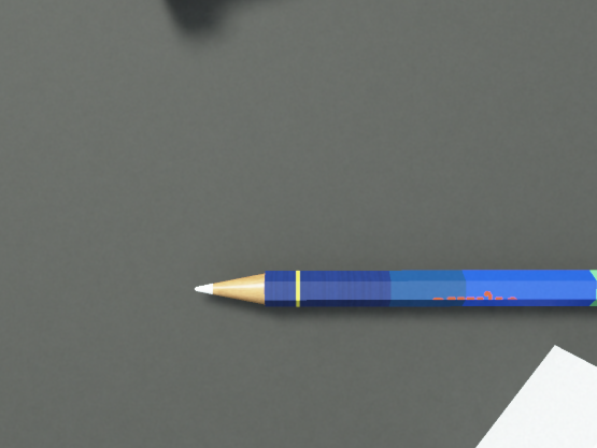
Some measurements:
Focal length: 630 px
How far from the camera would you say the pencil at column 443, row 288 is? [m] Just the number.
0.165
Give me the range from the camera to the surface at column 169, row 136. [m] Just the number.
0.173
From the pencil at column 443, row 288, how far is the surface at column 453, row 253? [m] Just the number.
0.014
I'd like the distance from the camera to the surface at column 295, row 78. [m] Just the number.
0.173
Quick one: depth of the surface at column 453, row 253? [m] Just the number.
0.174
dist the surface at column 295, row 78 to the surface at column 440, row 160? [m] Just the number.
0.046
How far does the camera sit from the surface at column 355, row 394? [m] Just the number.
0.175
